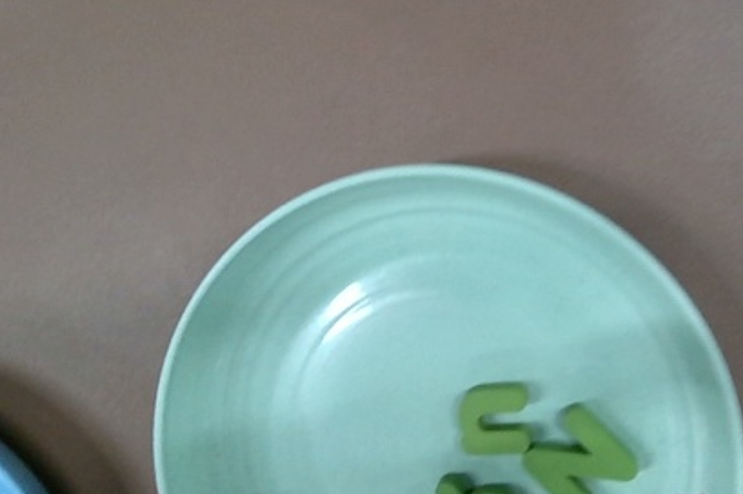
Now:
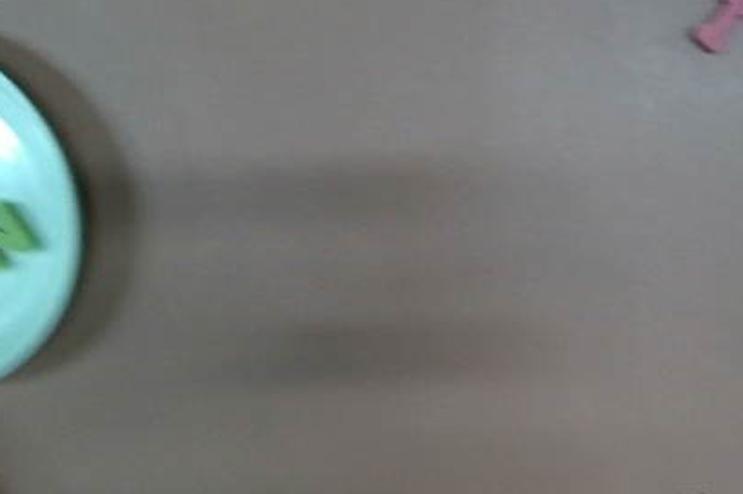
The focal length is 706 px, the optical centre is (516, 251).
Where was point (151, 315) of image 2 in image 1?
out of view
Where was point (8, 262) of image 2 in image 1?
out of view
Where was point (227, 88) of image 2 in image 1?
out of view
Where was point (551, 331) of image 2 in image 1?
out of view
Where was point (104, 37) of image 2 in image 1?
[680, 115]
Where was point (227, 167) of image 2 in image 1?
out of view
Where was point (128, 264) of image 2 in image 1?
out of view
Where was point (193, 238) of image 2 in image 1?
out of view
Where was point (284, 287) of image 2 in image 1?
out of view
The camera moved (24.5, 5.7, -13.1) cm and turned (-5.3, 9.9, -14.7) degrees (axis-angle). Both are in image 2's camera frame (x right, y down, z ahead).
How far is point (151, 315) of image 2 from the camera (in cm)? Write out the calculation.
Match in image 1: out of view, so can't triangulate
Depth by eye ≈ 39.4 cm
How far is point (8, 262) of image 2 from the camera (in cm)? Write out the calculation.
Match in image 1: out of view, so can't triangulate
Depth by eye ≈ 38.3 cm
